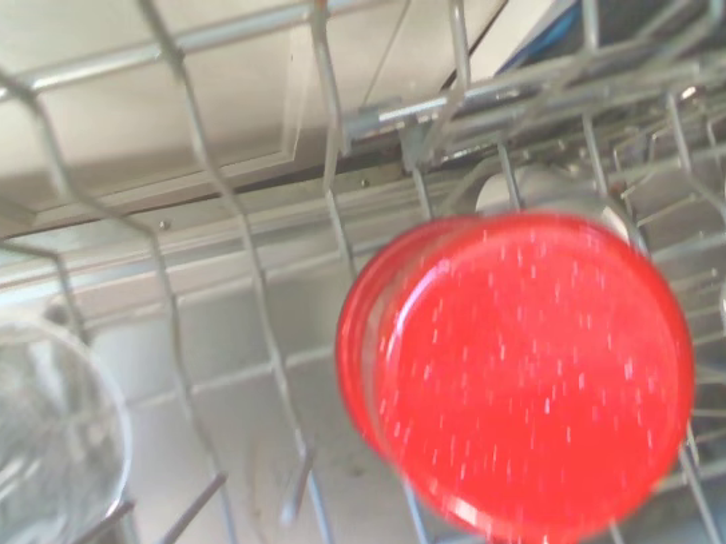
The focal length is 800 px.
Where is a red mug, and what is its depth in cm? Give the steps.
Pixel: (531, 381)
Endpoints: (412, 484), (654, 268)
Size in the image = √((654 - 412)² + (484 - 268)²) = 324 px
Real size ≈ 7.8 cm
Depth = focal length · real size / size in the image = 800 · 7.8 / 324 = 19.3 cm
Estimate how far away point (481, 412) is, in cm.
19.1
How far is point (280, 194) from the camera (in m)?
0.581
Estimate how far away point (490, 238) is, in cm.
19.0
